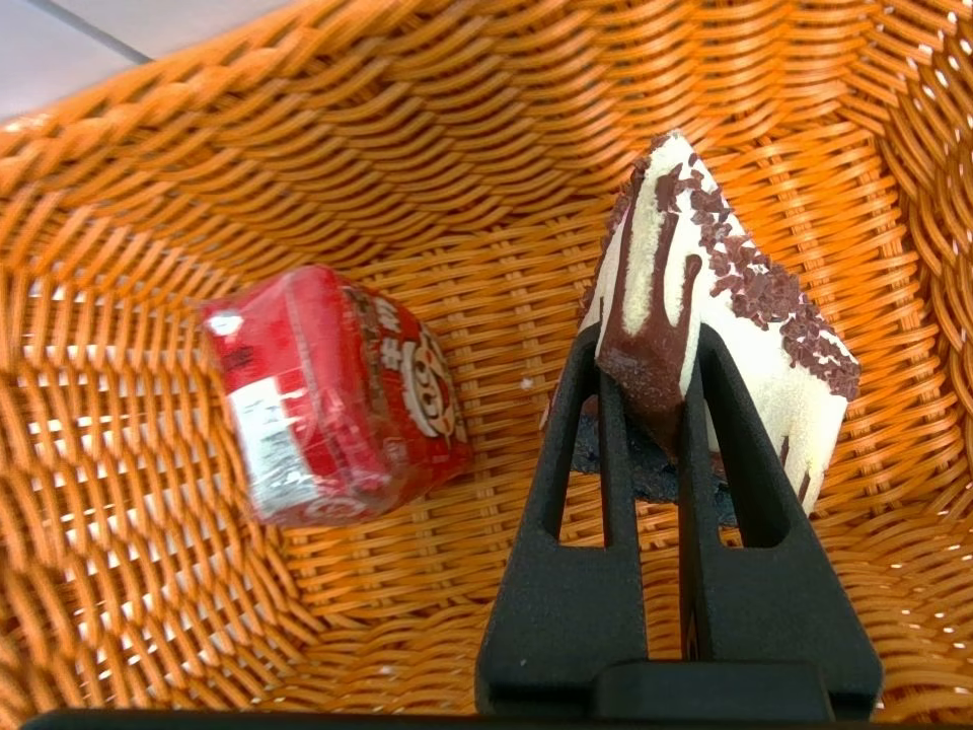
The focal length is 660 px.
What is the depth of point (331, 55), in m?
0.151
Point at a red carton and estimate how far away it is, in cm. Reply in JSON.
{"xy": [337, 378], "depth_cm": 12.7}
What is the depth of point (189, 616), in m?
0.196
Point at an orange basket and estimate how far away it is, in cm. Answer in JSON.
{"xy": [963, 150], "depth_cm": 16.9}
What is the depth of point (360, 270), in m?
0.225
